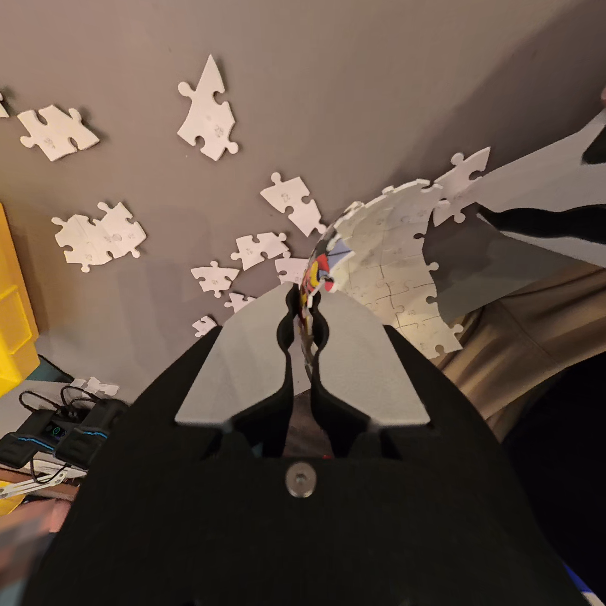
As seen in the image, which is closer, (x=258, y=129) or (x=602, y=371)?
(x=258, y=129)

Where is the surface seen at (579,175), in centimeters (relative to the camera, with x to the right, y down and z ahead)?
(9.2, -4.2, 8.4)

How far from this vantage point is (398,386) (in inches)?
2.81

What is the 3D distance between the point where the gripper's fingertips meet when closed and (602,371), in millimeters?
289

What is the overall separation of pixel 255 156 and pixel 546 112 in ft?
0.471

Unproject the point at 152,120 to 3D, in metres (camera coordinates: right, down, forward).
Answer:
(-0.082, -0.099, 0.139)

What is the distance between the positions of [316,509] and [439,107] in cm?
16.5

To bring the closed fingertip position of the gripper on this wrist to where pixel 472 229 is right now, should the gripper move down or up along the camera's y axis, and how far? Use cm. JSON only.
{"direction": "up", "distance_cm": 3.6}

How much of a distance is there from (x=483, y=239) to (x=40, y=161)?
0.285 metres

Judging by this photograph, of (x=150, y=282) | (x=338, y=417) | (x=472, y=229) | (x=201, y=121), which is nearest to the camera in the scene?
(x=338, y=417)

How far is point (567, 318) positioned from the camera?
23.1cm

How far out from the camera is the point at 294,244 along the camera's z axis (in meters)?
0.182

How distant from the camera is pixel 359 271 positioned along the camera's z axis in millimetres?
177

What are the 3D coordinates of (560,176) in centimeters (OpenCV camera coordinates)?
(9.0, -4.4, 8.9)

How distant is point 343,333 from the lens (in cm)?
9.0

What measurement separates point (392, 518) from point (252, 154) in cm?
16.4

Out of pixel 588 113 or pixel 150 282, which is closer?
pixel 588 113

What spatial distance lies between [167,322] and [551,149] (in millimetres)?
291

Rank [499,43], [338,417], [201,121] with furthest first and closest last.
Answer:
[201,121] → [499,43] → [338,417]

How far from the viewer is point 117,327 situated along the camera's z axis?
272 millimetres

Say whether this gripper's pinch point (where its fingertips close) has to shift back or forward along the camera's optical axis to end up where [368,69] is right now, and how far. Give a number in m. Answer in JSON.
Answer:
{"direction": "back", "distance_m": 0.027}

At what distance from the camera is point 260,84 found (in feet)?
0.405

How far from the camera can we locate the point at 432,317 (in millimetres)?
184

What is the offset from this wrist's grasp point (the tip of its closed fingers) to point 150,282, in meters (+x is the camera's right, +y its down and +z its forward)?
(-0.134, -0.008, 0.079)

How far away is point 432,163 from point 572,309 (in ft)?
0.686

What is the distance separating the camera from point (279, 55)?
11.6 cm

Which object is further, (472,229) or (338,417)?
(472,229)
